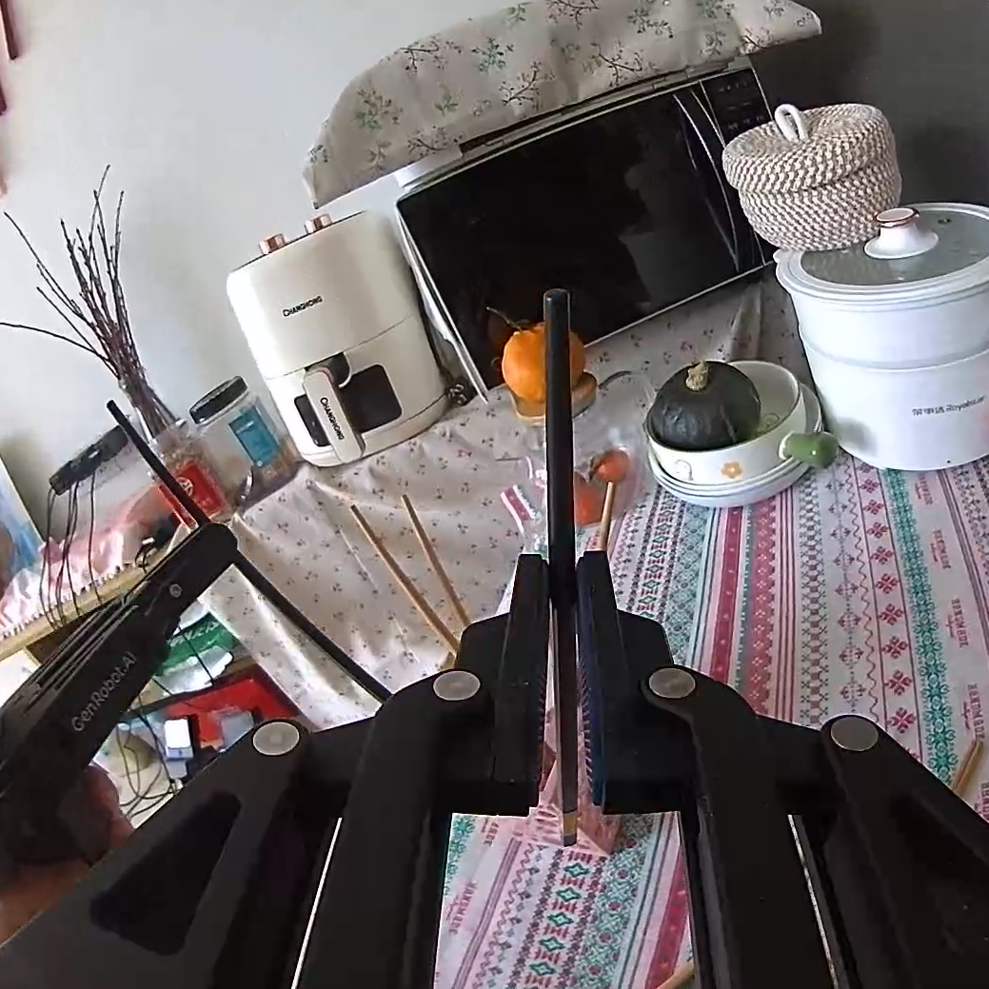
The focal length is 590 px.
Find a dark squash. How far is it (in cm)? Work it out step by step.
Location: (706, 406)
Endpoints: (652, 405), (761, 405)
Size in pixels = 761 - 652 = 109 px
Physical size ~ 9.9 cm
Distance = focal length * physical size / size in pixels = 590 * 9.9 / 109 = 53.6 cm
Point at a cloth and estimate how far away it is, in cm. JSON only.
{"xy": [532, 58], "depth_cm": 51.7}
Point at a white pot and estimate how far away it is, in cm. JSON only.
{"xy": [902, 316], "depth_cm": 36.6}
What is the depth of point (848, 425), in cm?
46.9
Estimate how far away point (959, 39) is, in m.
0.426
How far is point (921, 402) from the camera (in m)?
0.397
